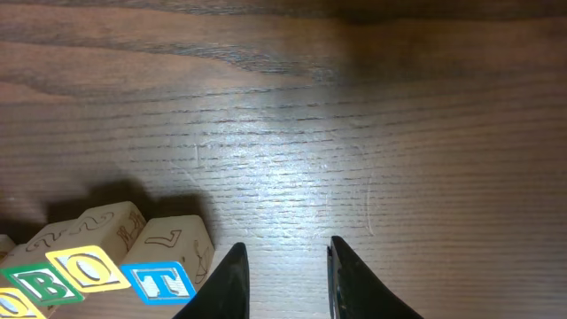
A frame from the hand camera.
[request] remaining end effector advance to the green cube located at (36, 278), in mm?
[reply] Approx. 29 mm.
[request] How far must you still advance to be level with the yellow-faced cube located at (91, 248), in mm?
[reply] 26 mm along the approach axis.
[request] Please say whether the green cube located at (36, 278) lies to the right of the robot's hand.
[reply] no
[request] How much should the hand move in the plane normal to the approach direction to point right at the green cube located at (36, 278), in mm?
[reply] Go 118 mm to the left and 39 mm down.
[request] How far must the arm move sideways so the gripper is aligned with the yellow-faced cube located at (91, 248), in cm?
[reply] About 8.4 cm to the left.
